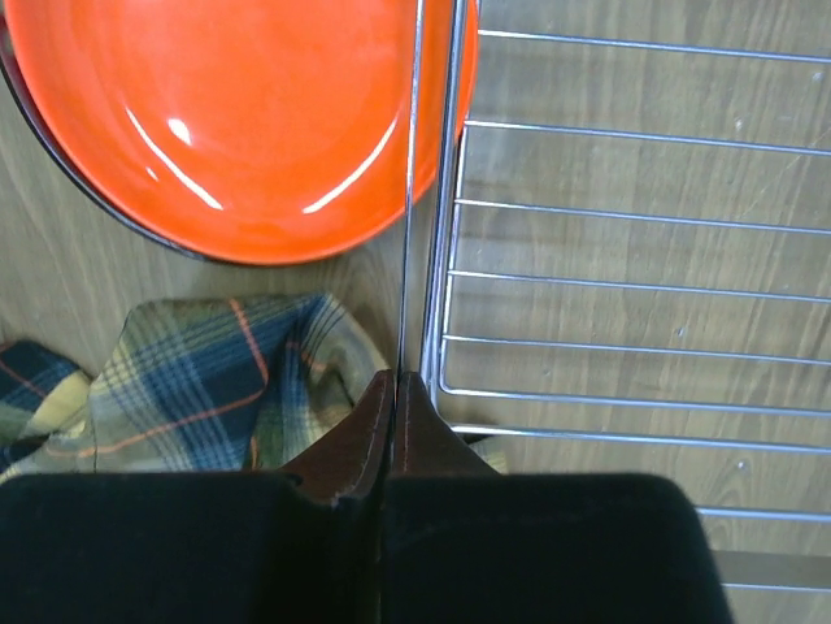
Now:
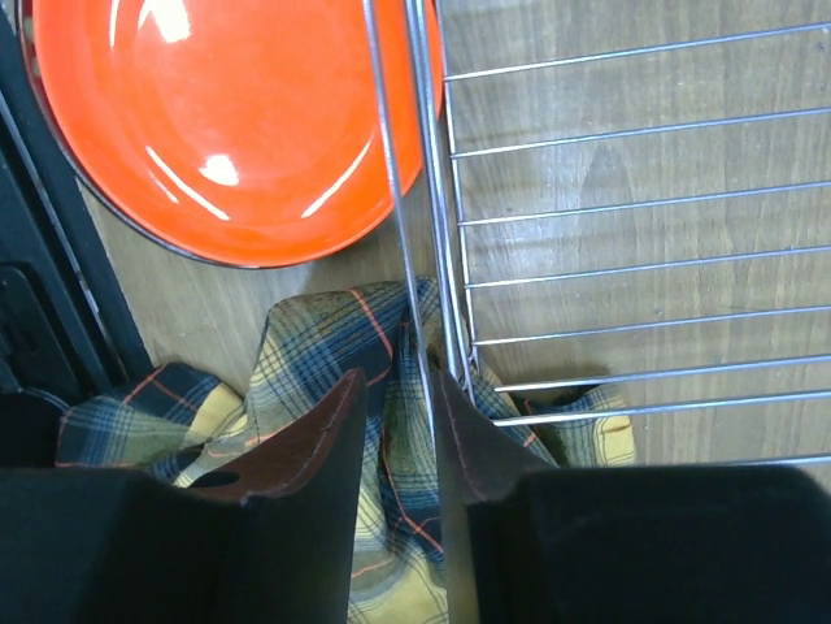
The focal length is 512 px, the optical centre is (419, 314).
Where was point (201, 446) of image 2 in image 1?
[45, 437]
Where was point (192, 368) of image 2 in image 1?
[46, 350]
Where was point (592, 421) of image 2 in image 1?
hidden
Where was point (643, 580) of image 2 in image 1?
on the gripper
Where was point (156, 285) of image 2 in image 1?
[11, 251]
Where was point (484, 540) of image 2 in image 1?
on the gripper
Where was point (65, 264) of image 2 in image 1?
out of view
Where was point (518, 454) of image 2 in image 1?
on the gripper
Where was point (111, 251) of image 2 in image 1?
out of view
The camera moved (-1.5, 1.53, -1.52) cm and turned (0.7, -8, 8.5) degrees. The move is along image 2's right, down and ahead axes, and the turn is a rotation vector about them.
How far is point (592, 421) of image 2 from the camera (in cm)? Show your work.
Match in image 1: hidden, so can't triangulate
Depth by eye ≈ 26.0 cm
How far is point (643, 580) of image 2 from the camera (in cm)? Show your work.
Match in image 1: it moves with the camera, so can't triangulate
Depth by eye ≈ 3.0 cm
